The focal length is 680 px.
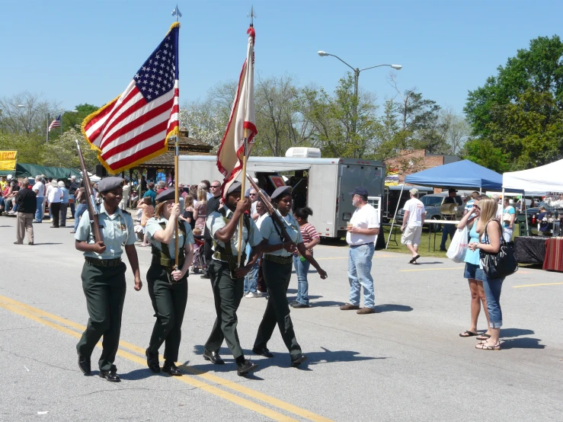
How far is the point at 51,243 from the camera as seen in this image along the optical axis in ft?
64.4

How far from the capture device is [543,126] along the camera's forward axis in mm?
53375

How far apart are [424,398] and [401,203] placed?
29458 millimetres

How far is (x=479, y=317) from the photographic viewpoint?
10.3 meters

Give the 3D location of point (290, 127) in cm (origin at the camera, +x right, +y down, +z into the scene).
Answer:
(63, -571, 4631)

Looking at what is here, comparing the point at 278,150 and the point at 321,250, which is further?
the point at 278,150

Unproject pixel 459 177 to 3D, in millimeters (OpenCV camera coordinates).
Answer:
(5833, -1109, 22156)

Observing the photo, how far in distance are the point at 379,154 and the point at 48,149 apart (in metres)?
40.5

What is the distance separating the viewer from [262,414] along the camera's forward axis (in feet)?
17.4

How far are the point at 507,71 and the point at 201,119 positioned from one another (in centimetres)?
3372

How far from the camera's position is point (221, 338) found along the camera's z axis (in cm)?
688

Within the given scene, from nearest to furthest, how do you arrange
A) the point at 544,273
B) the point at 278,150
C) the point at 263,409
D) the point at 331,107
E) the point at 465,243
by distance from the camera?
the point at 263,409 → the point at 465,243 → the point at 544,273 → the point at 331,107 → the point at 278,150

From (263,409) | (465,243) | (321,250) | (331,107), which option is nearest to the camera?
(263,409)

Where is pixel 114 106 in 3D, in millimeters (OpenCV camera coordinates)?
(-1888, -1186, 7664)

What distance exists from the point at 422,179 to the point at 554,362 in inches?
594

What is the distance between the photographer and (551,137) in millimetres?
51938

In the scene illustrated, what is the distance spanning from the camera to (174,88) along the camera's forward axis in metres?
7.33

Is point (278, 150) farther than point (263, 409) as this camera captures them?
Yes

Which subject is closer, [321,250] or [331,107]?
[321,250]

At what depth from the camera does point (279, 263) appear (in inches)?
272

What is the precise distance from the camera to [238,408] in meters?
5.42

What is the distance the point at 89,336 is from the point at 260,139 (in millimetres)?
41588

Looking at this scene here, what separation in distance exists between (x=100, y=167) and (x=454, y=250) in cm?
492
